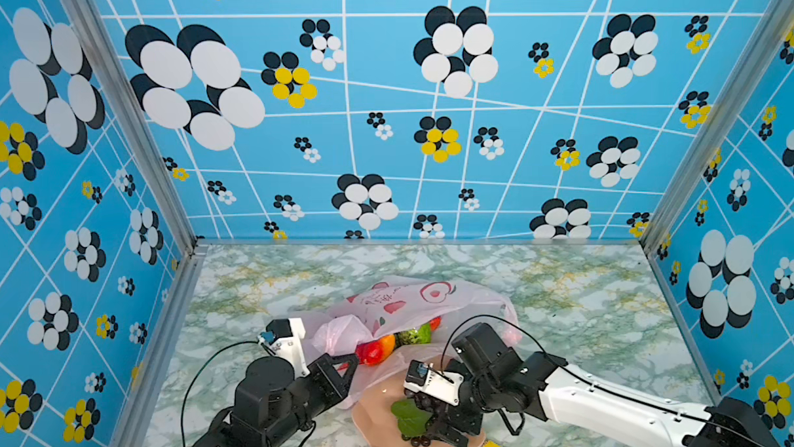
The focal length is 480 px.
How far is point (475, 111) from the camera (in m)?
0.99
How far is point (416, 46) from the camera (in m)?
0.90
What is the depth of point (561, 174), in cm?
112.0
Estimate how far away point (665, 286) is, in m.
1.20
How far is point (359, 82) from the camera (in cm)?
95.8
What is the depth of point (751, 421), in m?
0.46
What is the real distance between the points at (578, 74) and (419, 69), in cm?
31.2
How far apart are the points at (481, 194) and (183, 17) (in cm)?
71.1
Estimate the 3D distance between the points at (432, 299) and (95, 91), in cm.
73.6
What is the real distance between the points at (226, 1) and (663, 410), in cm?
90.4
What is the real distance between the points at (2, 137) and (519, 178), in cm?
95.9
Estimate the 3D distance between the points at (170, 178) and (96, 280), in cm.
32.5
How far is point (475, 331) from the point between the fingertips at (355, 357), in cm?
19.5
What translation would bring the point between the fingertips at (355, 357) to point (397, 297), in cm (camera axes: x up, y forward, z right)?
9.0, 17.6, 6.9
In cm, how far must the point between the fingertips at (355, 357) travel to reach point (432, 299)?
22.0
